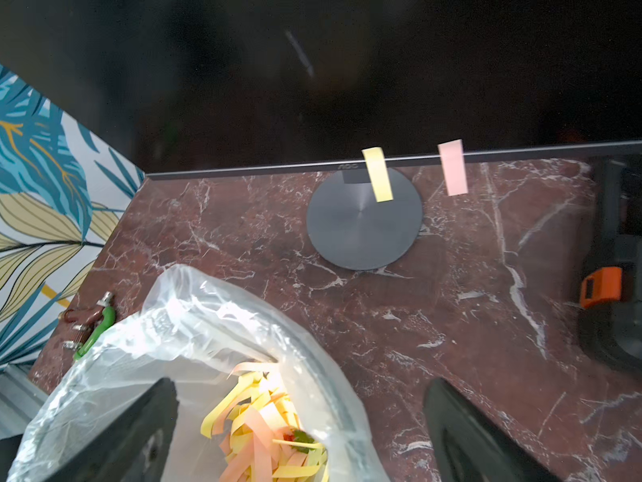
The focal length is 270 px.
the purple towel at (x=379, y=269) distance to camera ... No purple towel visible
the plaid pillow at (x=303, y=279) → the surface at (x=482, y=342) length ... Plaid pillow not visible
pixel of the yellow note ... (x=376, y=175)
